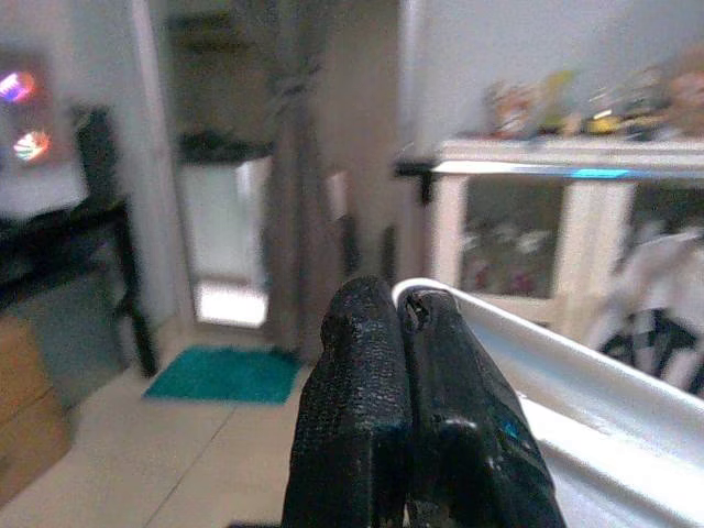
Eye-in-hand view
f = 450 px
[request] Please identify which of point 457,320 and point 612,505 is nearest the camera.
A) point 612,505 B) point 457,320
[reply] B
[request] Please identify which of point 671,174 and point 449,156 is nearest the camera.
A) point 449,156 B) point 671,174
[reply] B
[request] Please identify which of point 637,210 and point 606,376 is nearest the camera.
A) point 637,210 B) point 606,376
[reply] B
